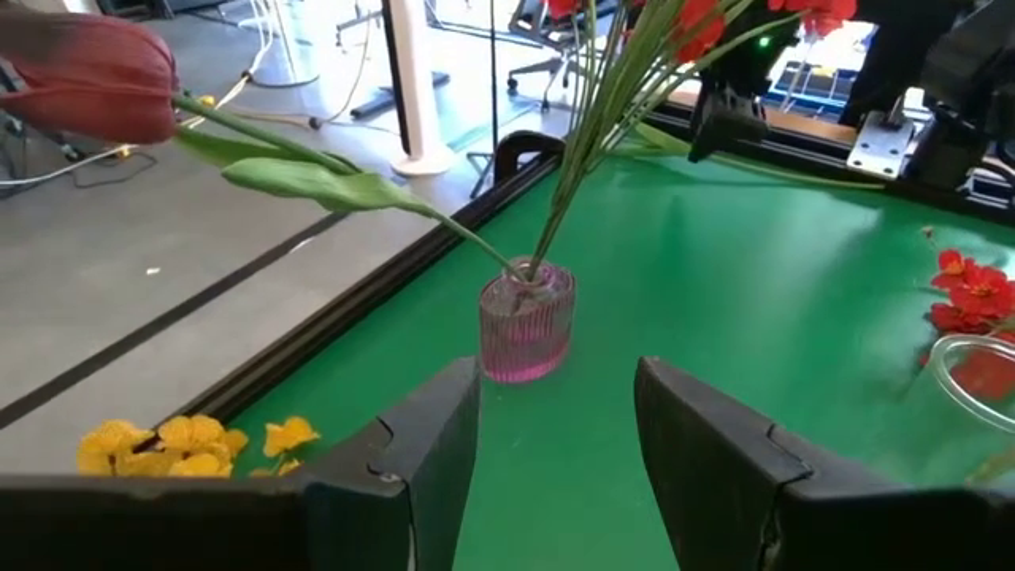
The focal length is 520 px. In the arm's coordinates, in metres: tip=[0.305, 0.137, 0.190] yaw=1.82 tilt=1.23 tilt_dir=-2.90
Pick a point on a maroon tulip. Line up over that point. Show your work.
Maroon tulip: at (100, 72)
Spot straight below the gripper: below the picture
Error right in the picture ≈ -0.133 m
Error up in the picture ≈ 0.086 m
Picture right, in the arm's axes = (cos(yaw), sin(yaw)) = (cos(1.82), sin(1.82)) = (-0.247, 0.969)
Picture up, in the arm's axes = (-sin(yaw), cos(yaw)) = (-0.969, -0.247)
Move = error right · picture right + error up · picture up = -0.133 · (-0.247, 0.969) + 0.086 · (-0.969, -0.247) = (-0.050, -0.150) m
New position = tip + move = (0.305, 0.137) + (-0.050, -0.150) = (0.255, -0.013) m
Distance to move = √((-0.050)² + (-0.150)²) = 0.158 m
Lined up before moving (within 0.02 m)? 0.158 ≥ 0.02, so no
